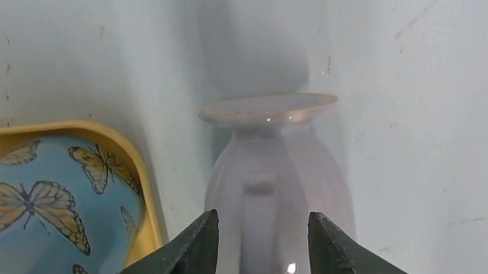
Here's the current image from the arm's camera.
**From the camera's view, if a tape measure were pulled out from the light blue mug to reach the gripper, which way would it extend, right or left?
A) right
B) left**
A

**For the light blue mug to be kept by the crop, which half of the frame should be trimmed off, right or left?
A) left
B) right**
B

